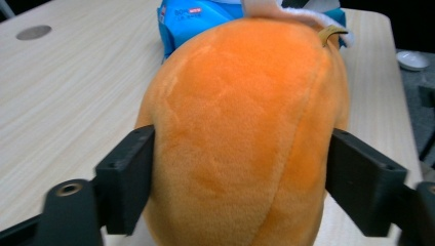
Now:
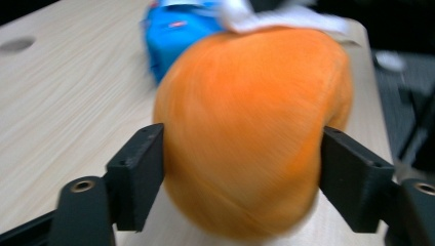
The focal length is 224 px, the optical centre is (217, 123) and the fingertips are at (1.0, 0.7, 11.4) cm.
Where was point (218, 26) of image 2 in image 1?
[235, 14]
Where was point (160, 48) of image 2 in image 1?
[176, 35]
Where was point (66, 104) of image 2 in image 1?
[79, 91]
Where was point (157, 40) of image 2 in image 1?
[172, 26]
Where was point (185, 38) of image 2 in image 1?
[201, 25]
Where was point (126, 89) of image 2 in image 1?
[139, 79]
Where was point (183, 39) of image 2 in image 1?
[199, 26]
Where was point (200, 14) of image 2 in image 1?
[218, 1]
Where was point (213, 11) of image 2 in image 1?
out of view
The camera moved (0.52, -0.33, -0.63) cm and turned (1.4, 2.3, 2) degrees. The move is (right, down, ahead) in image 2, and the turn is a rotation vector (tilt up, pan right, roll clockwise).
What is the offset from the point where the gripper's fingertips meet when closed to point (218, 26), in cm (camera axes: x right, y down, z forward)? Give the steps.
Match in image 1: (235, 14)
Lens distortion: small
With the camera's turn undone = (235, 14) rotated by (-1.4, -2.3, -2) degrees = (222, 21)
Parallax in y = 21 − 26 = -5 px, too small to triangulate
Depth ≈ 22.7 cm
Right of the camera = (x − centre x) × depth ÷ focal length = (218 − 217) × 22.7 ÷ 224 = 0.1 cm
Down from the camera = (y − centre y) × depth ÷ focal length = (26 − 123) × 22.7 ÷ 224 = -9.8 cm
From the fingertips = (right, down, depth) − fingertips = (0.1, -9.8, 22.7) − (1.0, 0.7, 11.4) = (-0.9, -10.5, 11.3) cm
Between the fingers? no
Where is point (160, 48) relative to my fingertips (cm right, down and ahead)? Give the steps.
Match in image 1: (176, 35)
Lens distortion: small
With the camera's turn undone = (176, 35) rotated by (-1.4, -2.3, -2) degrees = (164, 42)
Parallax in y = 42 − 48 = -6 px, too small to triangulate
Depth ≈ 21.8 cm
Right of the camera = (x − centre x) × depth ÷ focal length = (160 − 217) × 21.8 ÷ 224 = -5.5 cm
Down from the camera = (y − centre y) × depth ÷ focal length = (48 − 123) × 21.8 ÷ 224 = -7.3 cm
From the fingertips = (right, down, depth) − fingertips = (-5.5, -7.3, 21.8) − (1.0, 0.7, 11.4) = (-6.5, -8.0, 10.4) cm
Between the fingers? no
